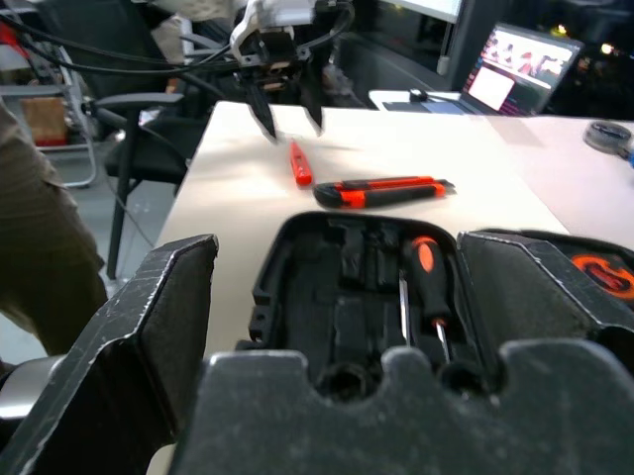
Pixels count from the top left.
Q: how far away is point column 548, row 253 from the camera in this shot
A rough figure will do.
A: 0.07 m.
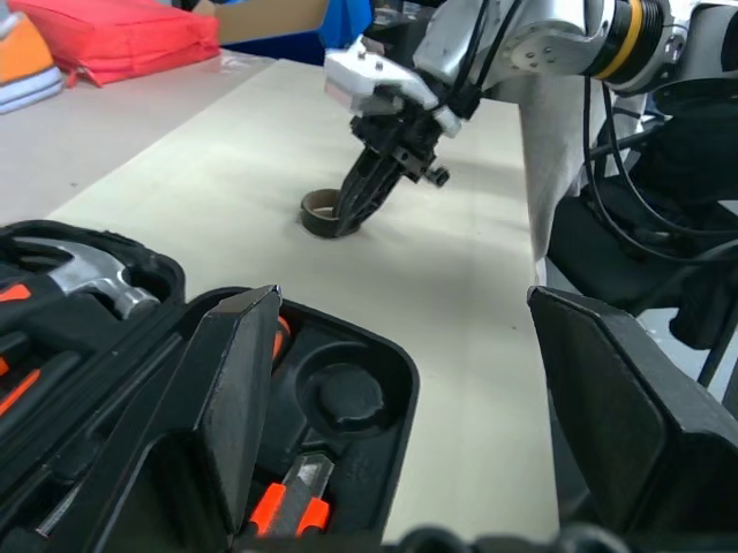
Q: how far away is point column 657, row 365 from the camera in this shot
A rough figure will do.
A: 0.07 m.
